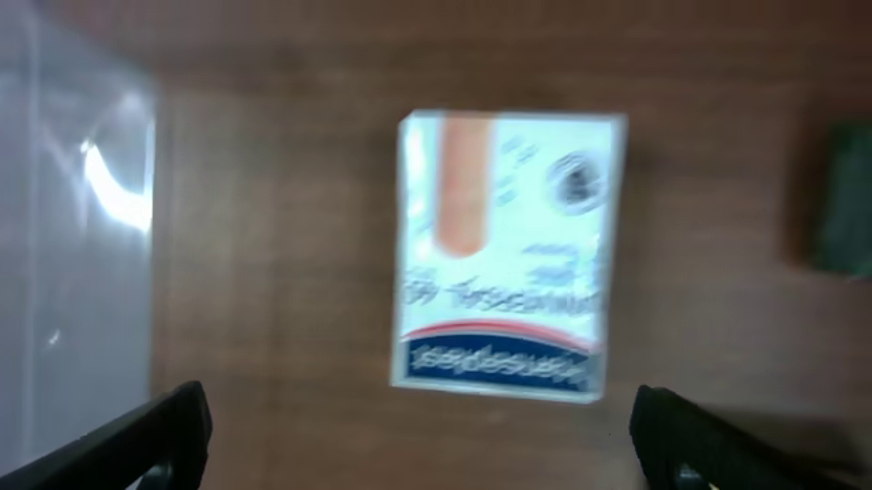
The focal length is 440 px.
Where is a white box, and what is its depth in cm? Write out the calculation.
Location: (504, 252)
Endpoints: (500, 395), (514, 112)
Size in pixels = sqrt((514 - 500)**2 + (395 - 112)**2) = 283 px
Actual size ~ 10.8 cm
Depth = focal length * actual size / size in pixels = 440 * 10.8 / 283 = 16.8 cm
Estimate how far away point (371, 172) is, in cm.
21.1
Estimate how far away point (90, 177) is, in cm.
22.8
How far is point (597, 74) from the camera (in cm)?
19.8
